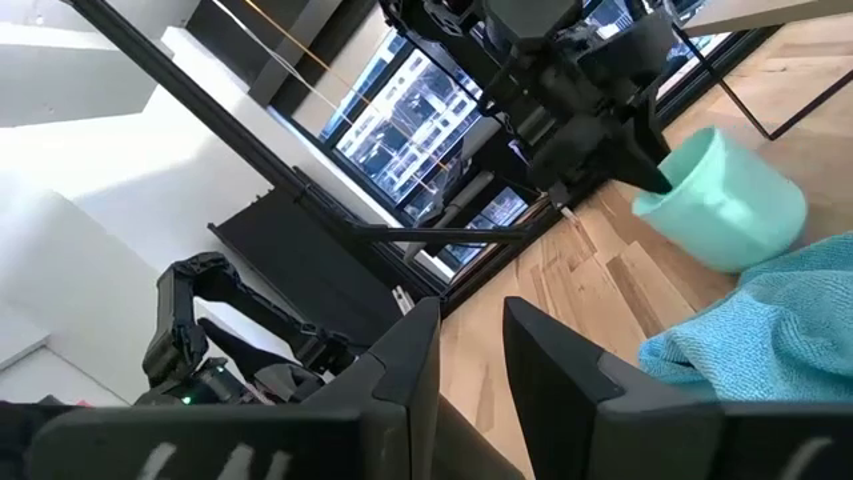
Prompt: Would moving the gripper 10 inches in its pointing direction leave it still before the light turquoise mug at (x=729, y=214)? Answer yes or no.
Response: No.

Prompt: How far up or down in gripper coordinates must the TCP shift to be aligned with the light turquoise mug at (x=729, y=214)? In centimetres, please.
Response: down: 3.5

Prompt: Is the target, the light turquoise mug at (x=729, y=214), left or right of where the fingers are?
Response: right

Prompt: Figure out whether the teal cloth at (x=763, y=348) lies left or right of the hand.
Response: right

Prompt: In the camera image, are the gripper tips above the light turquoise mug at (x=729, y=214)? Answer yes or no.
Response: No.

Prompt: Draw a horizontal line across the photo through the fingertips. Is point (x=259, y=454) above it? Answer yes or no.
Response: No.

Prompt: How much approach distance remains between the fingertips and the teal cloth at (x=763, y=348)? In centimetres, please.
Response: 8.8

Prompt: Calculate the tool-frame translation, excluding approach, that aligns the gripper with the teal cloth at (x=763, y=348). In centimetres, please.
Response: right: 15.6 / down: 7.2

